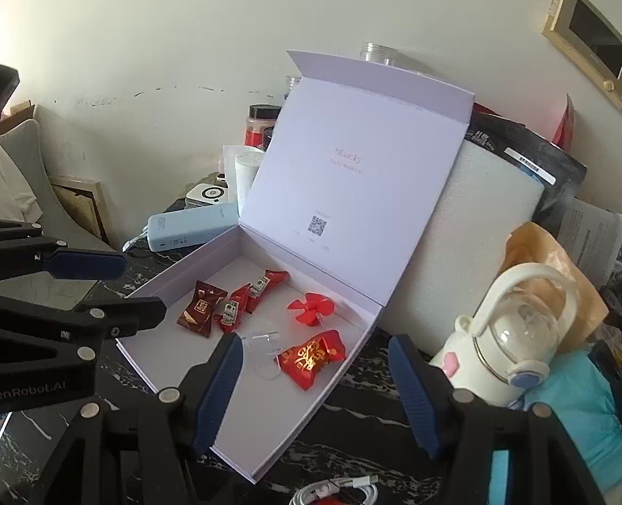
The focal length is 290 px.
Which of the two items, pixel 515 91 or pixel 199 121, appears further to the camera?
pixel 199 121

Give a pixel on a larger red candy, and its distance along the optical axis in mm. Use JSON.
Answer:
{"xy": [312, 355], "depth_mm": 288}

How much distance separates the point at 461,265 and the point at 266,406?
0.834 ft

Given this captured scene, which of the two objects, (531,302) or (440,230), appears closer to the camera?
(531,302)

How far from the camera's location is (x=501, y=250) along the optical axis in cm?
26.5

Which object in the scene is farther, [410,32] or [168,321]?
[410,32]

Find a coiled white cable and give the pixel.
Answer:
(333, 496)

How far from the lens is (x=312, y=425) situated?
0.256 metres

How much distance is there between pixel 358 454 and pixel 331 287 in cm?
19.4

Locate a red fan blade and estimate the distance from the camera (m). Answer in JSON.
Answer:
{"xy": [312, 303], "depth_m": 0.339}

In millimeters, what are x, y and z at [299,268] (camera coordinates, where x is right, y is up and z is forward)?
(-15, -20, 363)

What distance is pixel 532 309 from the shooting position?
0.604 feet

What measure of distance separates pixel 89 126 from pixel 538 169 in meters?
1.017

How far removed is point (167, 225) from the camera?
41.6 cm

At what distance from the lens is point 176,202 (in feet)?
1.714

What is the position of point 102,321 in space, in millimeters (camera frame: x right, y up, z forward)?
(-87, -28, 96)

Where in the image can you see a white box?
(313, 404)

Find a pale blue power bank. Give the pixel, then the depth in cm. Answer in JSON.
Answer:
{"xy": [189, 227], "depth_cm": 41.9}

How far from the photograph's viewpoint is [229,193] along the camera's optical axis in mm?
488

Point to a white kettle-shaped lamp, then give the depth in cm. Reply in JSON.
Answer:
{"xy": [519, 336], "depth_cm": 17.6}

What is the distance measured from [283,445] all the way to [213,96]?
597mm

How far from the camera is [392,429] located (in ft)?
0.845

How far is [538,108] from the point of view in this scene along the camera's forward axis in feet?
1.165
